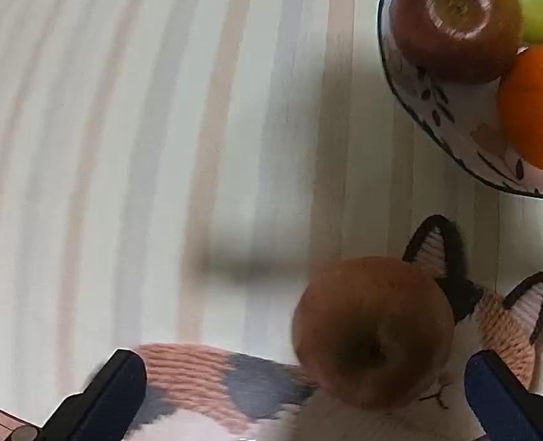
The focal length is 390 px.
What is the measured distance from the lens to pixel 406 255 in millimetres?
178

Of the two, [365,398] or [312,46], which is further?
[312,46]

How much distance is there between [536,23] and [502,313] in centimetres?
15.2

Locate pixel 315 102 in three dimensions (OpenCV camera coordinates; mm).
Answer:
(22, -62, 198)

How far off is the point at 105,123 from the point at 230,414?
6.97 inches

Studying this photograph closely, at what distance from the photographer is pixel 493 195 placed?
176mm

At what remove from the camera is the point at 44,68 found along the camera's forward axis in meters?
0.233

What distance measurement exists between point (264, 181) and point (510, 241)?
0.130 metres

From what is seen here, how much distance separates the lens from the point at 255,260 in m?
0.188

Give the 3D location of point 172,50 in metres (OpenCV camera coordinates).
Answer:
(-0.061, -0.104, 0.217)

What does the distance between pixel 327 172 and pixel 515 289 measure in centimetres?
11.3

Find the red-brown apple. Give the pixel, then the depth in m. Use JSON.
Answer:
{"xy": [372, 332], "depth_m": 0.117}

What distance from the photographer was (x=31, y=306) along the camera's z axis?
0.664 feet

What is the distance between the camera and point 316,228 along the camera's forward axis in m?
0.186

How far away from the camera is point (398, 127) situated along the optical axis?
189mm

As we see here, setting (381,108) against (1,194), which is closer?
(381,108)

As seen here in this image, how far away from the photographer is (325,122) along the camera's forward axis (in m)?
0.195

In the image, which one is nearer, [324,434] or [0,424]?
[324,434]
